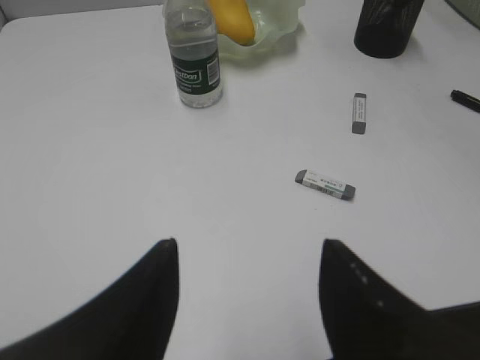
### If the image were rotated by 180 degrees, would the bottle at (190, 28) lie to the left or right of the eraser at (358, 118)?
Right.

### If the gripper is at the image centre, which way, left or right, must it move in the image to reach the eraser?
Right.

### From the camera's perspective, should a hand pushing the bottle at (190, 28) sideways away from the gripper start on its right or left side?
Right.

